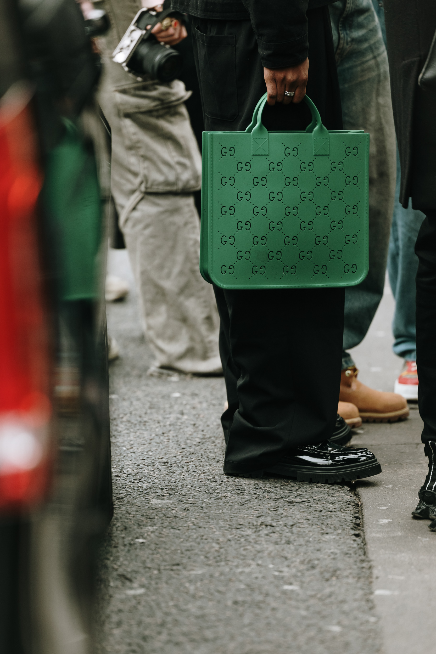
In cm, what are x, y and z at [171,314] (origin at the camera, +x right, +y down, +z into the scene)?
(-21, -5, 711)

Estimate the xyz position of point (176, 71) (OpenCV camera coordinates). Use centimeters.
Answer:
(-15, -96, 593)

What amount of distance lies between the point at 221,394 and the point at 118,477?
189cm

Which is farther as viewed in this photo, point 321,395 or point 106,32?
point 321,395

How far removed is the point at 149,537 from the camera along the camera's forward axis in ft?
12.0

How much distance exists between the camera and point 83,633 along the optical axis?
6.66 ft

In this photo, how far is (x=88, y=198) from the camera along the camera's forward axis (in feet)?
7.95

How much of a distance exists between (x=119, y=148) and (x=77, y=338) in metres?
4.81

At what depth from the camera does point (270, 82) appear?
156 inches

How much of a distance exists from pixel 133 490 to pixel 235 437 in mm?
367

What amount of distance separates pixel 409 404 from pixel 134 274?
5.32 ft

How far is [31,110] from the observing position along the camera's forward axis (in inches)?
75.1

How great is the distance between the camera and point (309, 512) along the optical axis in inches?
155

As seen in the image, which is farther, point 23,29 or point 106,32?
point 106,32

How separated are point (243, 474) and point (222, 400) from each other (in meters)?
1.75

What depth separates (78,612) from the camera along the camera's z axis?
2018mm

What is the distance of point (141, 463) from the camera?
478 centimetres

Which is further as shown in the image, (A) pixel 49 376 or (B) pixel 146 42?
(B) pixel 146 42

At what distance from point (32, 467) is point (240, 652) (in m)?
1.04

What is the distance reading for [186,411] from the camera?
5984mm

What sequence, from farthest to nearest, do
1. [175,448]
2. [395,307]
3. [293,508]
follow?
1. [395,307]
2. [175,448]
3. [293,508]

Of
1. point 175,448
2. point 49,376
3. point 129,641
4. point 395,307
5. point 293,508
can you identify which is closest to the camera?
point 49,376

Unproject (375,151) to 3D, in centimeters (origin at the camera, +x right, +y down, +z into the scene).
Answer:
(54, -60, 547)
